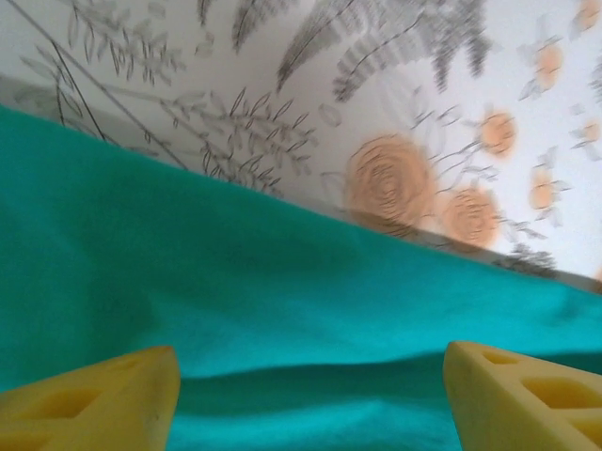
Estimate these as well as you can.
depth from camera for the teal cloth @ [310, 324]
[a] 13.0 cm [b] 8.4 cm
a
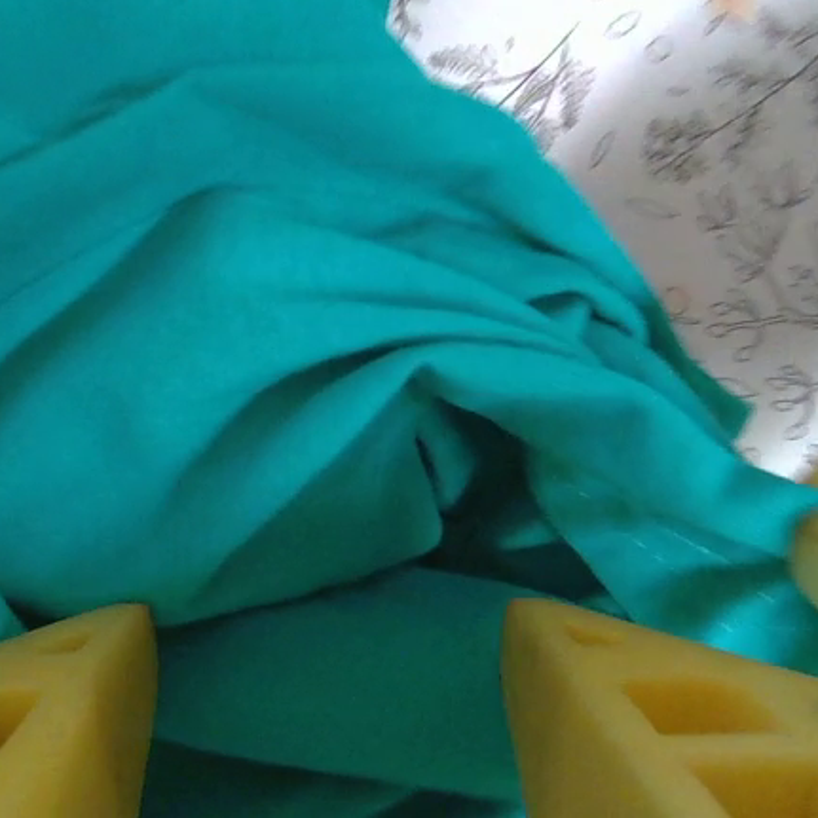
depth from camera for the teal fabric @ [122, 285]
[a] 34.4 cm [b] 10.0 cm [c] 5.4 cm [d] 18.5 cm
b
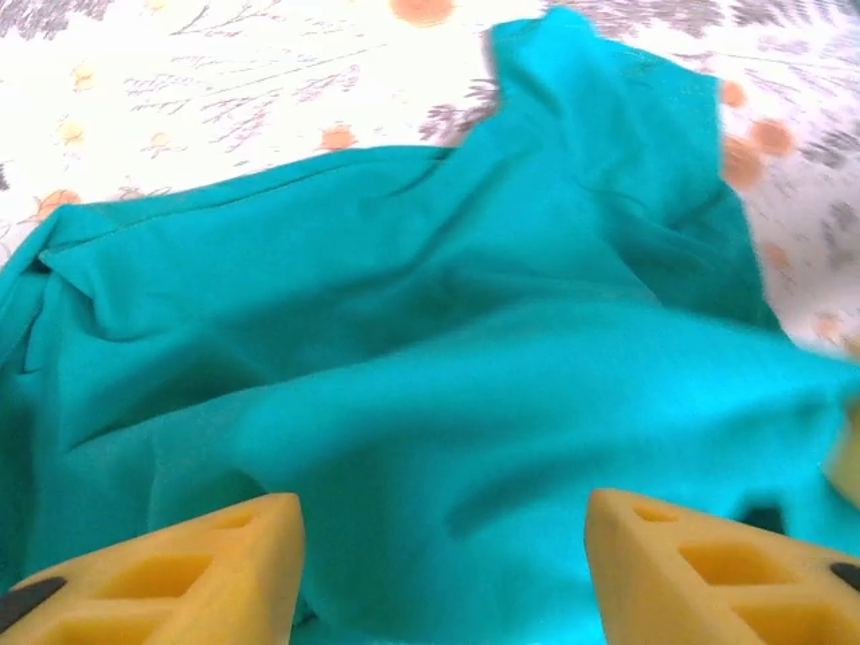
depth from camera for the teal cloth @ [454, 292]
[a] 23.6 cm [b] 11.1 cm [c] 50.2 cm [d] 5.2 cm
a
